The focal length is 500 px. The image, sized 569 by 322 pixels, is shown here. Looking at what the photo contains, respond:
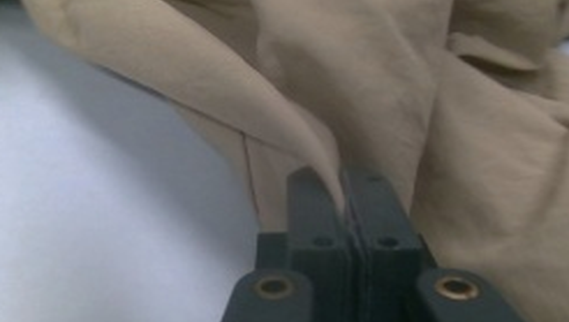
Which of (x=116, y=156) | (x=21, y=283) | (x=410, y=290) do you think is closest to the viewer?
(x=410, y=290)

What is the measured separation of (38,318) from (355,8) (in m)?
0.12

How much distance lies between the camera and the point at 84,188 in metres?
0.16

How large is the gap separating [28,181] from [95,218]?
0.089ft

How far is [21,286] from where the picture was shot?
0.455 ft

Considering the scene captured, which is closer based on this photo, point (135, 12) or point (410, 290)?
point (410, 290)

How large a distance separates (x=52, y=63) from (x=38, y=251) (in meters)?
0.08

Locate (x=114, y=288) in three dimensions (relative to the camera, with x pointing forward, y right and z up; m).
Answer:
(0.140, -0.048, -0.036)

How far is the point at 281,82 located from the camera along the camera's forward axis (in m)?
0.12

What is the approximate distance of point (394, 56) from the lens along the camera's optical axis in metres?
0.12

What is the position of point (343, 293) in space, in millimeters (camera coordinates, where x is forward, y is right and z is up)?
(79, 9, -21)

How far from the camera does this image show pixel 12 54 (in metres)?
0.20

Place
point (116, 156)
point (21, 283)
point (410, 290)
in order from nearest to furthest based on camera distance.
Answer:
point (410, 290) → point (21, 283) → point (116, 156)

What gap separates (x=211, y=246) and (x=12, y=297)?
0.06m

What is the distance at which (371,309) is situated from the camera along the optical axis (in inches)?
3.02

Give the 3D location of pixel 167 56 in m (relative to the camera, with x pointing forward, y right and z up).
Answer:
(0.130, -0.030, 0.027)

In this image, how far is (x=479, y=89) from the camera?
0.18m

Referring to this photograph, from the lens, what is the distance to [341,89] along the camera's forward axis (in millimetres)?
119

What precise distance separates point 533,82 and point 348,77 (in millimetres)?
122

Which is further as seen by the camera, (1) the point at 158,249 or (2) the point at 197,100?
(1) the point at 158,249

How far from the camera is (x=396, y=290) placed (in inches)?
3.00

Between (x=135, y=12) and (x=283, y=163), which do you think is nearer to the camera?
(x=283, y=163)

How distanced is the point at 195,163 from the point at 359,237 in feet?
0.32
